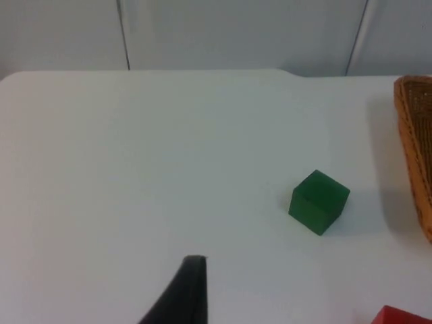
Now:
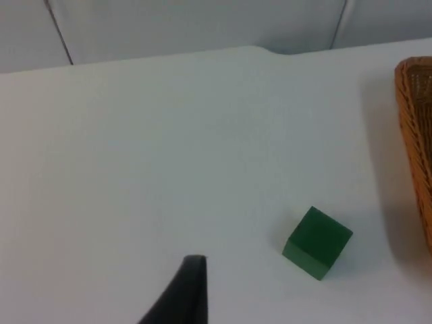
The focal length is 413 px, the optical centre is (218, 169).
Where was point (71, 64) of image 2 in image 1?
[128, 69]
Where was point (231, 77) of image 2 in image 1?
[256, 89]
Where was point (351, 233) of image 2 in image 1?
[349, 191]
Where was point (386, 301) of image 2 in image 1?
[379, 258]
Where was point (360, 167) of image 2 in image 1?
[363, 159]
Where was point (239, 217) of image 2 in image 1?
[253, 184]
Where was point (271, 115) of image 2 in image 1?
[288, 116]
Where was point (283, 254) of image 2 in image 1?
[288, 212]
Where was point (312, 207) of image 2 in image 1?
[316, 170]
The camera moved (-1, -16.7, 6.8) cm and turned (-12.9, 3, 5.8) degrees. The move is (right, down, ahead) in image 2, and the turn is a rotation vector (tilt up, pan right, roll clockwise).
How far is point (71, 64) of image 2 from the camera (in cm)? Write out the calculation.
In image 1: (128, 69)
Lens distortion: small
Without the rotation = (128, 69) rotated by (12.9, -3, -5.8) degrees = (81, -27)
Shift in y = -27 - 64 = -91 px
Pixels from centre = -27 - 169 = -196 px
Depth = (focal length * move down - pixels from centre * move ahead) / shift = (413 * (-16.7) - (-196) * 6.8) / (-91) = (-6897.1 - (-1332.8)) / (-91) = -5564.3 / (-91) = 61.1 cm
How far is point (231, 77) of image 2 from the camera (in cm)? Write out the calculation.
In image 1: (256, 89)
Lens distortion: small
Without the rotation = (256, 89) rotated by (12.9, -3, -5.8) degrees = (222, -16)
Shift in y = -16 - 77 = -93 px
Pixels from centre = -16 - 169 = -185 px
Depth = (focal length * move down - pixels from centre * move ahead) / shift = (413 * (-16.7) - (-185) * 6.8) / (-93) = (-6897.1 - (-1258)) / (-93) = -5639.1 / (-93) = 60.6 cm
